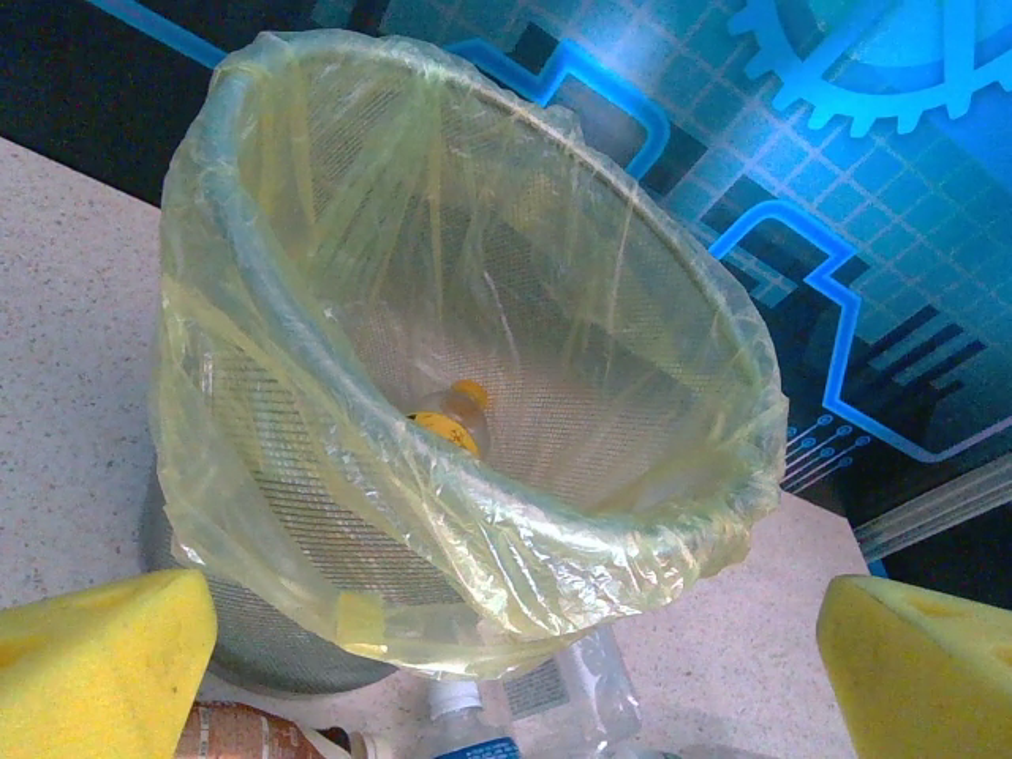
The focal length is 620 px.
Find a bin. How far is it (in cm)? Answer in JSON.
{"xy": [475, 522], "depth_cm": 16.0}
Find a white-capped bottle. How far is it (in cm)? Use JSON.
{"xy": [456, 720], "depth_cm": 36.0}
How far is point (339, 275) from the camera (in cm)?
38.6
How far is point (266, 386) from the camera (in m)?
0.18
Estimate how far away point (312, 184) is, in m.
0.31
